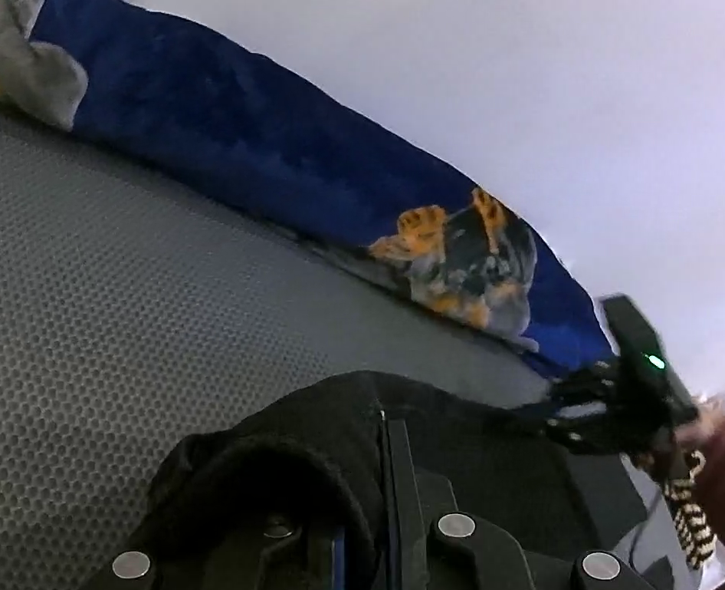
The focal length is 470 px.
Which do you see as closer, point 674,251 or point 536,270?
point 536,270

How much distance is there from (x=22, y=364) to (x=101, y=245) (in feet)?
0.306

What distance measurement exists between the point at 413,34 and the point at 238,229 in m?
0.222

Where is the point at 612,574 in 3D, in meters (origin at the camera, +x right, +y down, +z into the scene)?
(0.042, 0.046, 0.060)

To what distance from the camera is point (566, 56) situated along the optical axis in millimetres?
387

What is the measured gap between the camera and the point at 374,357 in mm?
373

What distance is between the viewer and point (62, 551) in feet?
0.478

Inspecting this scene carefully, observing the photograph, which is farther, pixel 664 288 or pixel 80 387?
pixel 664 288

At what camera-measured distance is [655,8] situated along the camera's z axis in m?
0.345

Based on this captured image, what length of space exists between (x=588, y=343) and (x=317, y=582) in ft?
2.024

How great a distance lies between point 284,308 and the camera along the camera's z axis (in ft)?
1.092

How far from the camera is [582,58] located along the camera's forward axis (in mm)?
390

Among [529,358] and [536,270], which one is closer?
[536,270]

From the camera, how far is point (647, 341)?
313mm

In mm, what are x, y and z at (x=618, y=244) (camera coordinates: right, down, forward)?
(363, -74, 597)

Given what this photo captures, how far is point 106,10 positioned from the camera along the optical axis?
0.235m

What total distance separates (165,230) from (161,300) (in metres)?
0.057

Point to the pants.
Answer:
[300, 443]
